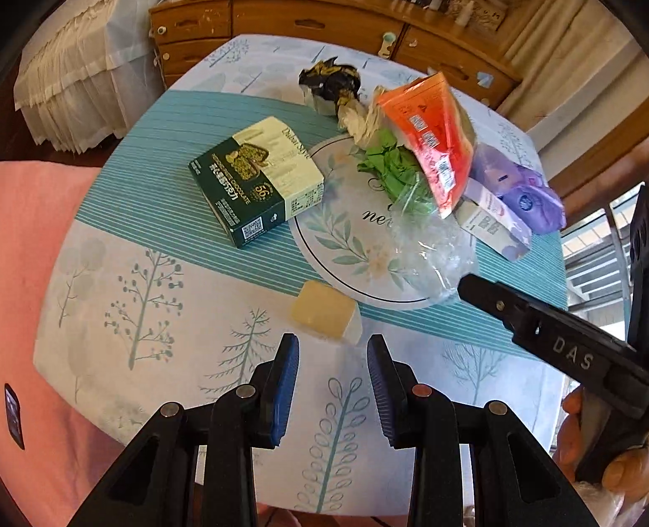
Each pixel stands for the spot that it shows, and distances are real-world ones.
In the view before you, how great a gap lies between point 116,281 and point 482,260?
0.366 meters

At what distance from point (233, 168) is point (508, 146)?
1.453 feet

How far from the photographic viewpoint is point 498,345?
209 millimetres

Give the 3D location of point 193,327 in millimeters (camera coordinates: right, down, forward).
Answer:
(-104, 49, 180)

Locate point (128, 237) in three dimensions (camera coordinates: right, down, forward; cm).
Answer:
(-18.8, -2.8, 19.4)

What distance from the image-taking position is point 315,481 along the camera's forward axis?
0.150 meters

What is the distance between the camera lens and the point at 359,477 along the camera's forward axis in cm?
15.4

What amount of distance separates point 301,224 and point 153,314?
0.150 metres

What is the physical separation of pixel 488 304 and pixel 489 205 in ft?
0.470

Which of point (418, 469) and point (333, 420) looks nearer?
point (418, 469)

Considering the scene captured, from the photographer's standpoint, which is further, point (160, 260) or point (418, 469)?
point (160, 260)

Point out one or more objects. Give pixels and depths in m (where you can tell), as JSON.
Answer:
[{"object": "clear plastic bag", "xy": [429, 252]}, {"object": "orange packet", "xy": [429, 134], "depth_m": 0.178}, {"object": "green chocolate box", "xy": [258, 180], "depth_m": 0.196}, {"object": "round table", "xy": [152, 285], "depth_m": 0.184}, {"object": "purple tissue pack", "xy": [526, 188]}, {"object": "wooden dresser", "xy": [303, 22]}]

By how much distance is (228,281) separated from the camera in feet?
0.643

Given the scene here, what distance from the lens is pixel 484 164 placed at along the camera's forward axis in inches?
9.46

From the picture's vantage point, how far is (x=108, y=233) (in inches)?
7.53

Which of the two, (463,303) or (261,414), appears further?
(463,303)

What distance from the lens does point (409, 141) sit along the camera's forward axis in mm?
174

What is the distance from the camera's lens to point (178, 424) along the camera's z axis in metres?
0.059
